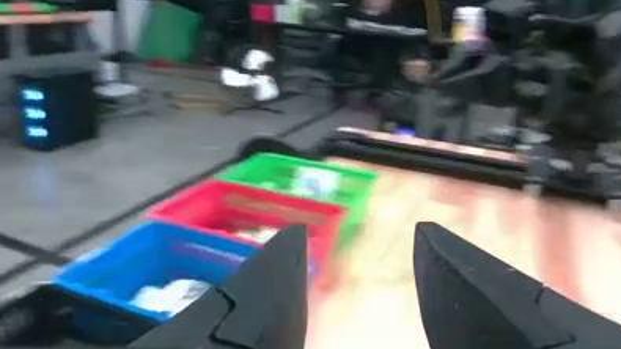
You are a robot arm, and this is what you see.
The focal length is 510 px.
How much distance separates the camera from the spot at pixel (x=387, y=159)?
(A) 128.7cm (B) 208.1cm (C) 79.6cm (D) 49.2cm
C
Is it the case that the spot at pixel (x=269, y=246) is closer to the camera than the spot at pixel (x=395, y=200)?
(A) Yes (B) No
A
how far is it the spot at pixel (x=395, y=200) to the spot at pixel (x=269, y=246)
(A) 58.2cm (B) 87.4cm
A
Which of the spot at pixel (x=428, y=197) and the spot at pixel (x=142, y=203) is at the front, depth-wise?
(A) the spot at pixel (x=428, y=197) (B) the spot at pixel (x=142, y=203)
A
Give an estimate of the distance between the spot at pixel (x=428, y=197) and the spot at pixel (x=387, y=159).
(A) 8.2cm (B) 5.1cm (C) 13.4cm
C
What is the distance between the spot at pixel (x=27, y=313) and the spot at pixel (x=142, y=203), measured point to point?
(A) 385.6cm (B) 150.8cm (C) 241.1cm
C
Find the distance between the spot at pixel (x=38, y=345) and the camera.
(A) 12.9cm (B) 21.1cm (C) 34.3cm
C
